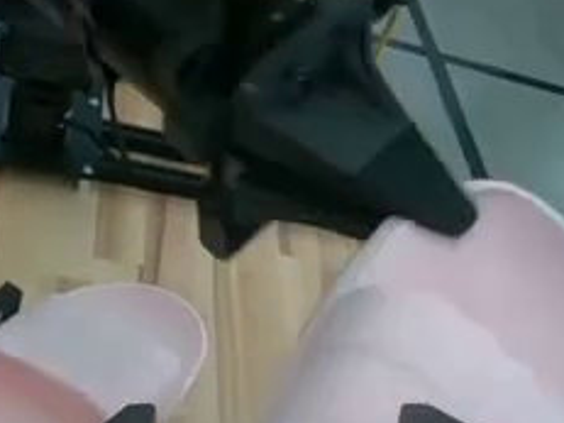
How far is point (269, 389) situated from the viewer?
67.4cm

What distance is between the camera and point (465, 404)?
8.30 inches

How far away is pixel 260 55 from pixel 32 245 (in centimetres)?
50.1

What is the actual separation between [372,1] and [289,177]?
0.061 m

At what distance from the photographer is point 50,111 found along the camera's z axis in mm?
741

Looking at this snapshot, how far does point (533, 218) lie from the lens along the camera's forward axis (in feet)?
0.851

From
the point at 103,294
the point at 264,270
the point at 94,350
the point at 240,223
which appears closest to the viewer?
the point at 240,223

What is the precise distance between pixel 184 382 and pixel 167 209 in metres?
0.393

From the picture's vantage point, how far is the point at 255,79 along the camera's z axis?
242 mm

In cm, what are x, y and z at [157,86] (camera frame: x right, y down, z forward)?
(-4.4, -4.2, 27.6)

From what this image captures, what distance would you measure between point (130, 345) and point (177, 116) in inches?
6.53

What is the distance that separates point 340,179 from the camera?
0.814ft

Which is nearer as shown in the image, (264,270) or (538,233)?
(538,233)

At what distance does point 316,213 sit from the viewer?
271 millimetres

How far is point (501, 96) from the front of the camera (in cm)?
317.8

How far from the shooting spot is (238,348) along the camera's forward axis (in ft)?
2.276

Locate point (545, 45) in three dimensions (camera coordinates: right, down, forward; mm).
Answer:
(1140, -714, 3656)

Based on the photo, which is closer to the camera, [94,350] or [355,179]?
[355,179]

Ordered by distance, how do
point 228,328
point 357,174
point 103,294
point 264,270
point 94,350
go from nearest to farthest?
point 357,174 → point 94,350 → point 103,294 → point 228,328 → point 264,270

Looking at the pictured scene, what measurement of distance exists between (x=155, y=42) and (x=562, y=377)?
16.7 cm

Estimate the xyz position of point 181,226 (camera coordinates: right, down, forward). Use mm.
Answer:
(-100, 15, 780)

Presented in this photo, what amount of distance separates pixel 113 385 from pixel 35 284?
12.40 inches

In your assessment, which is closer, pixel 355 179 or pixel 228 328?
pixel 355 179
